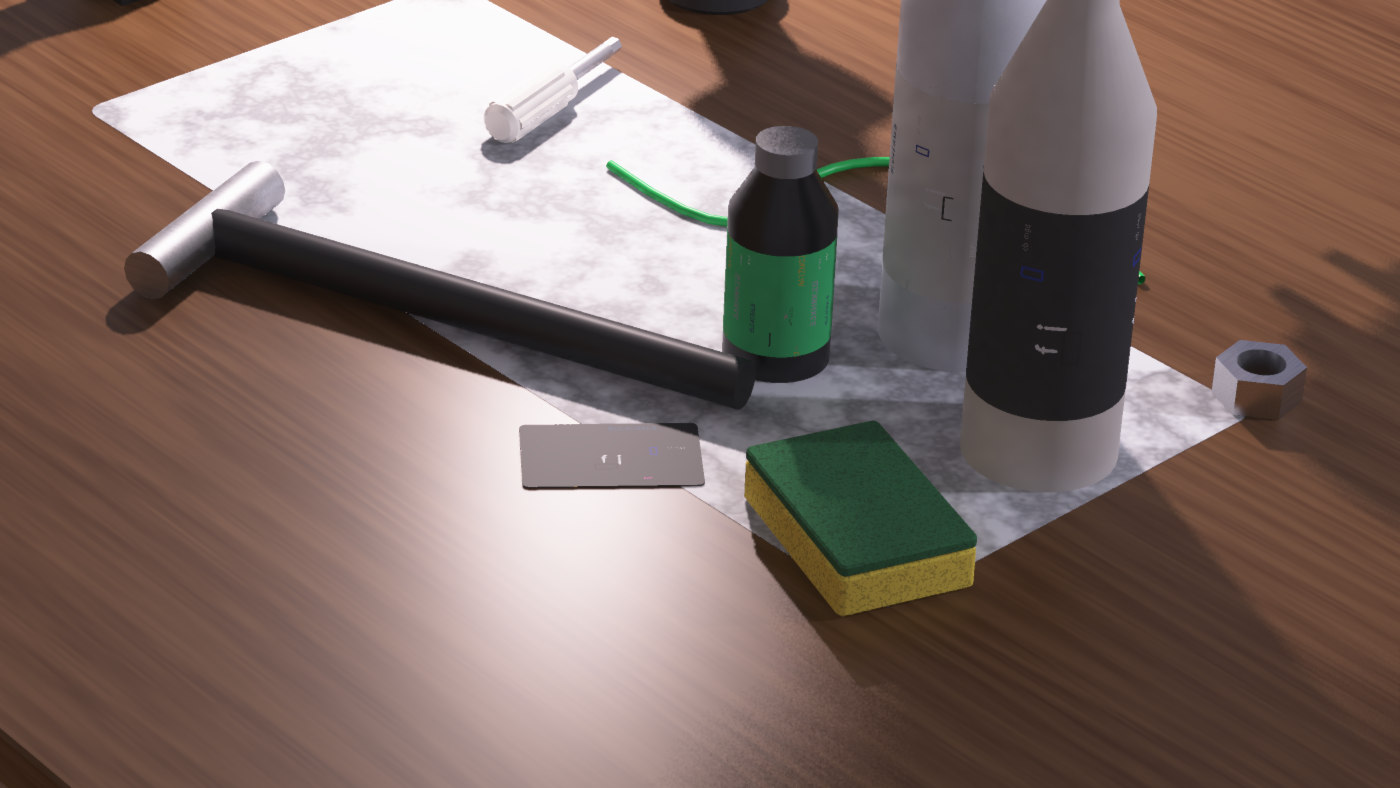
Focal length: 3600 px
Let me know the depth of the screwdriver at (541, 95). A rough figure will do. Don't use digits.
One hundred ninety-eight centimetres

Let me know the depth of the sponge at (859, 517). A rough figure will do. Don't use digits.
One hundred sixty-two centimetres

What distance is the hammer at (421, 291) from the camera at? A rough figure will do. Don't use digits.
One hundred eighty centimetres

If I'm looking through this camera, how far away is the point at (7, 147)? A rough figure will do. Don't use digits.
One hundred ninety-five centimetres

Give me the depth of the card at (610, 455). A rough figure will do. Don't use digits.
One hundred seventy-one centimetres

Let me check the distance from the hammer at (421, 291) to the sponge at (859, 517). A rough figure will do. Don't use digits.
Twenty-nine centimetres

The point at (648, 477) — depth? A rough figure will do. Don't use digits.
One hundred seventy centimetres

